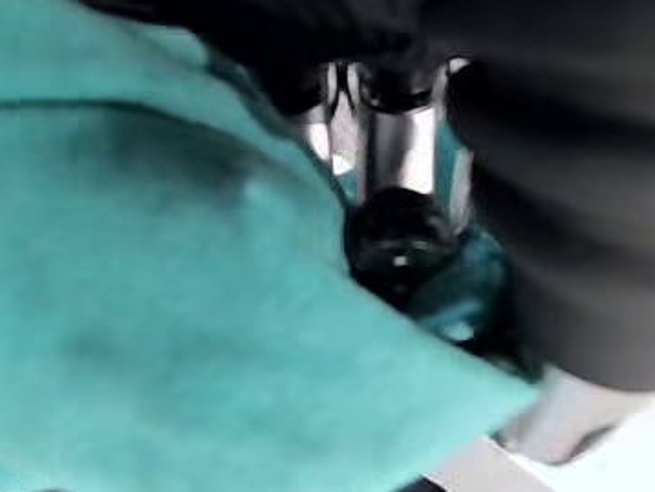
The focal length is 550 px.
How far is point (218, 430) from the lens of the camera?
0.080 metres

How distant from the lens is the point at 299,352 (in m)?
0.078

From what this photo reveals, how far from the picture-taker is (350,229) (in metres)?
0.109

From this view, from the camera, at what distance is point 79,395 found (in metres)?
0.080

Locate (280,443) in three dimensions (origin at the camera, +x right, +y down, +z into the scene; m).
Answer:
(-0.007, 0.029, 0.081)

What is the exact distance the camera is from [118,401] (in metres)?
0.079

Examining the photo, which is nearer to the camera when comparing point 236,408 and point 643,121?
point 643,121

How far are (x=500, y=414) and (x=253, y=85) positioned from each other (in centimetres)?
6.4

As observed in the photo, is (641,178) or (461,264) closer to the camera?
(641,178)

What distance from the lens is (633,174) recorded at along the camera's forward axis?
0.193 ft

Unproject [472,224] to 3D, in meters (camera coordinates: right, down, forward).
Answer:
(0.026, -0.004, 0.097)

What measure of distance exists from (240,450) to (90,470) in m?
0.023

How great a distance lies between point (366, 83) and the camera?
0.362ft

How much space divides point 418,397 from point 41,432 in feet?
0.183

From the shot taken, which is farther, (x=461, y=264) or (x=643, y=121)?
(x=461, y=264)

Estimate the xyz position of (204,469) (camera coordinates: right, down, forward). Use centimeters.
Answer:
(-1.8, 3.3, 8.1)

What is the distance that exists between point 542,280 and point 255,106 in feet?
0.163

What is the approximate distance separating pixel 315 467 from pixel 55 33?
0.072 meters

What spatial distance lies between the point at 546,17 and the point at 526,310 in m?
0.042

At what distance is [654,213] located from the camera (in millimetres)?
61

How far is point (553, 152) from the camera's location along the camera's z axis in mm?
62
